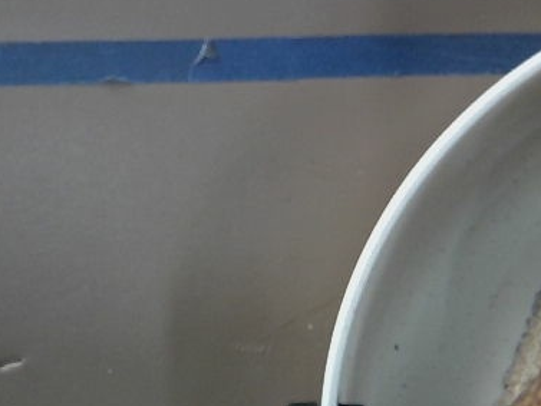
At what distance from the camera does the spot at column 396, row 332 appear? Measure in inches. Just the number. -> 6.6
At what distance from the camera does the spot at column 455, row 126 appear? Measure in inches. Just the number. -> 6.2
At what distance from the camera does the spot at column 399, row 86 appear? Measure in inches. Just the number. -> 6.4
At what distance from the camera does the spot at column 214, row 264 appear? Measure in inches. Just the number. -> 6.5
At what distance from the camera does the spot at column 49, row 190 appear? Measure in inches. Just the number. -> 6.3
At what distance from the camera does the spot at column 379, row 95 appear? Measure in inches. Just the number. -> 6.4
